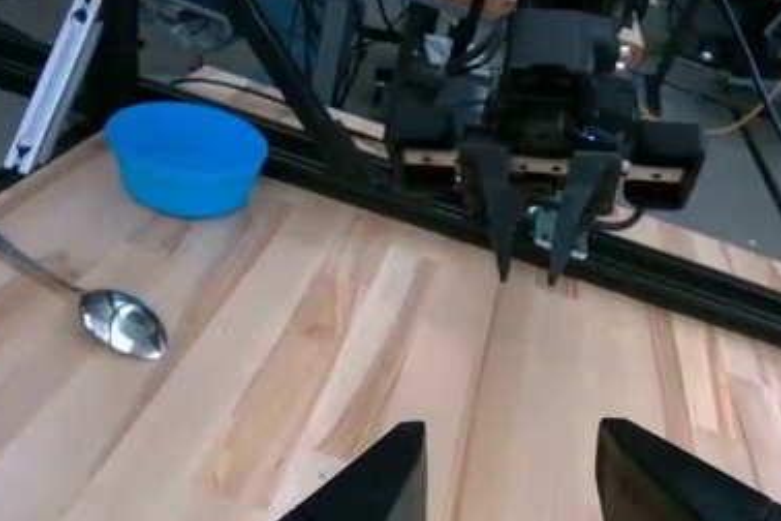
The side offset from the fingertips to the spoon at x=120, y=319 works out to 0.223 m to the left.
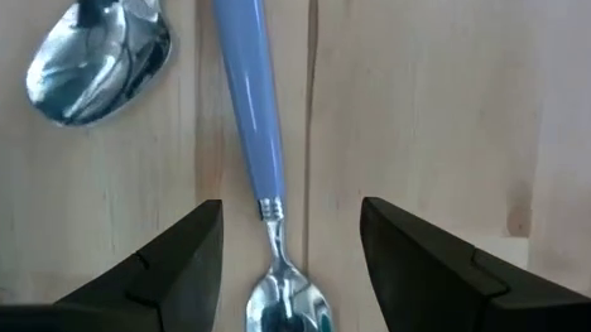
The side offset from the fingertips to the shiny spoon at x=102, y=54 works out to 0.067 m to the left.
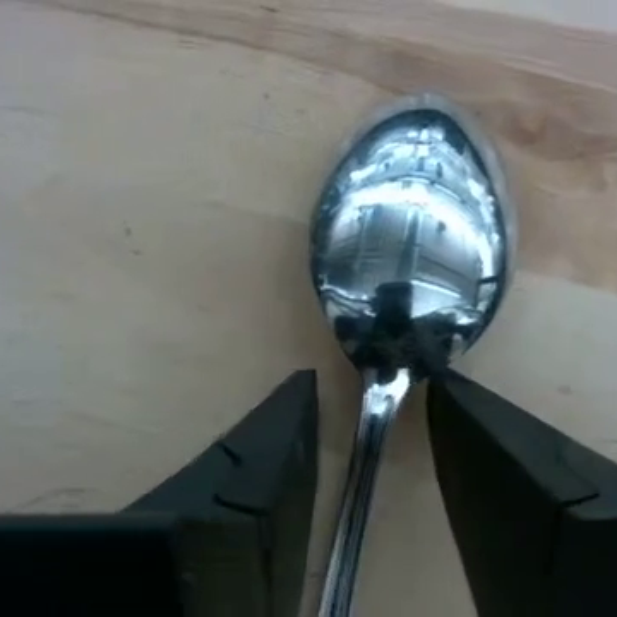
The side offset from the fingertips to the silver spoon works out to 0.005 m to the right.
